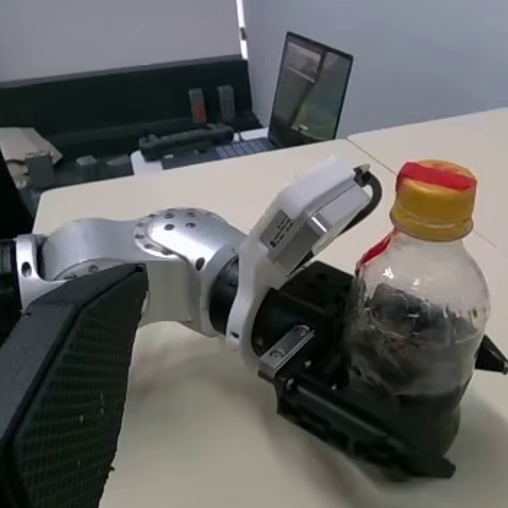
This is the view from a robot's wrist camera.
**1 cm of clearance, enough for the cap?**
No.

**What's the distance between the cap at (434,206) and the bottle at (418,313)? Roughly is fine.**
5 cm.

